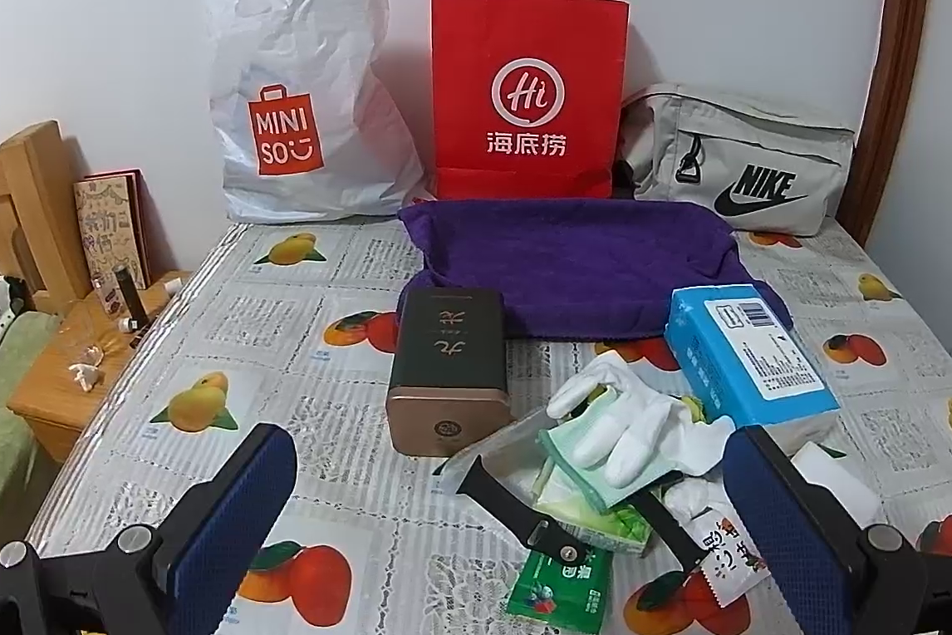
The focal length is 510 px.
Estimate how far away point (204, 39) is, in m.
0.604
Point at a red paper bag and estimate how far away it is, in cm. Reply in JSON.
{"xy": [528, 97], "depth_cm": 57.4}
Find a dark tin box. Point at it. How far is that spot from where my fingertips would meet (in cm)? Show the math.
Where the fingertips would meet: at (509, 416), depth ~ 13.1 cm
Dark tin box: at (445, 371), depth ~ 33.2 cm
Ahead = object depth - fingertip depth = 33.2 - 13.1 = 20.1 cm
Right of the fingertips ~ -4.3 cm
Down from the fingertips ~ 2.4 cm
Total distance = sqrt(ahead**2 + right**2 + down**2) = sqrt(20.1**2 + (-4.3)**2 + 2.4**2) = 20.7 cm
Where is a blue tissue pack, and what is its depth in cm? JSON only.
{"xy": [748, 351], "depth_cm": 36.4}
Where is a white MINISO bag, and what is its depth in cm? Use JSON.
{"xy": [304, 105], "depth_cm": 48.8}
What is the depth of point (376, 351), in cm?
42.9
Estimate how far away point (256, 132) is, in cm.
51.3
